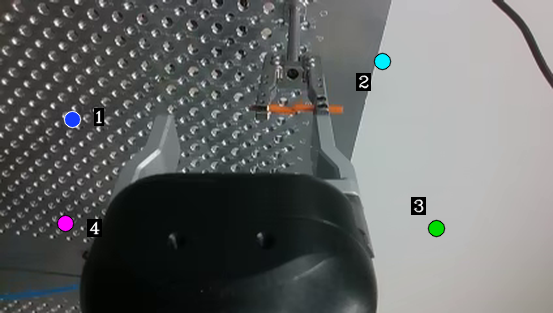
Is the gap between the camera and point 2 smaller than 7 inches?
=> no
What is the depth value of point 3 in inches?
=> 17.4 inches
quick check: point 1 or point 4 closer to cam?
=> point 1
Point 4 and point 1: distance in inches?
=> 5.8 inches
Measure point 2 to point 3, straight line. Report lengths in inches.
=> 8.5 inches
